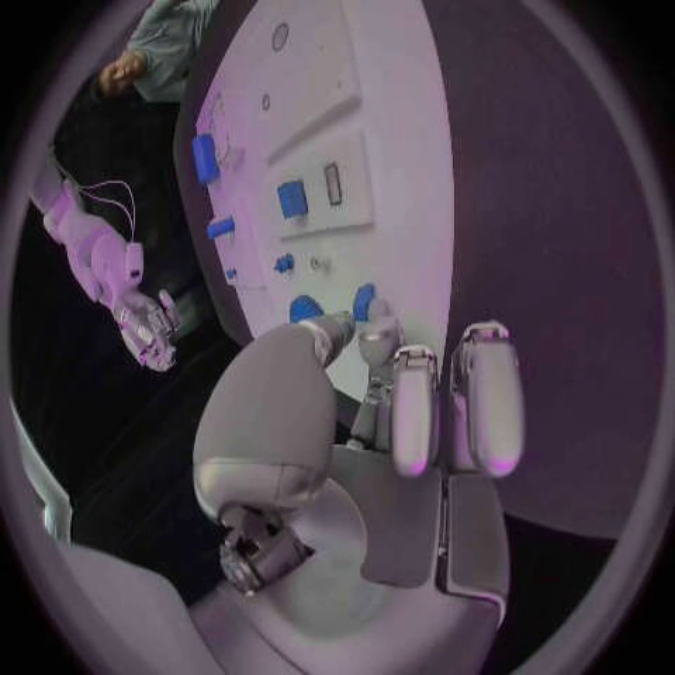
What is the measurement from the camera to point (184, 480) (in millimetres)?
493

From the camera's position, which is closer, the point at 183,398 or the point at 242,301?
the point at 242,301

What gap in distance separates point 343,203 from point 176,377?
1201 mm

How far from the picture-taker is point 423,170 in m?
0.086

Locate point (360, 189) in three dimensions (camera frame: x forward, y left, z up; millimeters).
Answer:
(108, -14, 77)

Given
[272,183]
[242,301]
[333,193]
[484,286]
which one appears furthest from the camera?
[242,301]

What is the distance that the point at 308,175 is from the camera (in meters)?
0.126

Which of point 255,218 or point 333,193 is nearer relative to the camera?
point 333,193

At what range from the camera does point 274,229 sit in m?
0.184

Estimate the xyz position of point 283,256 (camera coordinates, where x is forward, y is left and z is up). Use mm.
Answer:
(191, 60, 71)

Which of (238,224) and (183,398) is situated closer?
(238,224)

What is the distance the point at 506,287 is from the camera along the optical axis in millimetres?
83

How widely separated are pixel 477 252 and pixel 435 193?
0.036 m

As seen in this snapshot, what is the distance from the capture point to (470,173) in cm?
7.2

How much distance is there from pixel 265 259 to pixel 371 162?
0.169 m

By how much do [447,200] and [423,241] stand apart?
25 mm

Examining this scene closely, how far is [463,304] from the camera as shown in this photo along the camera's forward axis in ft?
0.346

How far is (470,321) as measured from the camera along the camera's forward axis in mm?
106

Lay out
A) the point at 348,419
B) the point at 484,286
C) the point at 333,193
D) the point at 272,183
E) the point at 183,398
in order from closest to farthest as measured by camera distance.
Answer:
the point at 484,286 < the point at 333,193 < the point at 272,183 < the point at 348,419 < the point at 183,398

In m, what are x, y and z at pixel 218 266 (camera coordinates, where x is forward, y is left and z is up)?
(0.387, 0.286, 0.139)

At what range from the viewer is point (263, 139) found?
5.23 inches

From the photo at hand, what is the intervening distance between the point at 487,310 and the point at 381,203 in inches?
3.38

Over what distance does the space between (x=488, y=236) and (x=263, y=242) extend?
220mm
